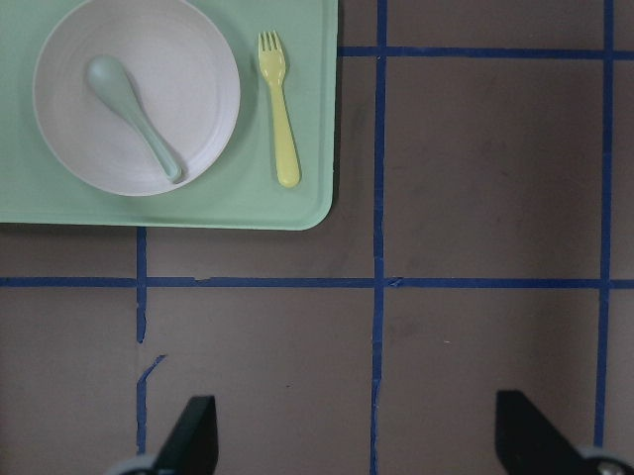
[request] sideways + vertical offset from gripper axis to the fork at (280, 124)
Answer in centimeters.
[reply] You'd move 5.3 centimeters to the left and 14.1 centimeters up.
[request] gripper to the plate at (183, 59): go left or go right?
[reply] Confirmed: left.
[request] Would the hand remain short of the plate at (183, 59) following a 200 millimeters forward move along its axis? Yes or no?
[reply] yes
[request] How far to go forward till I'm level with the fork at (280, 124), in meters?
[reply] It's 0.317 meters.
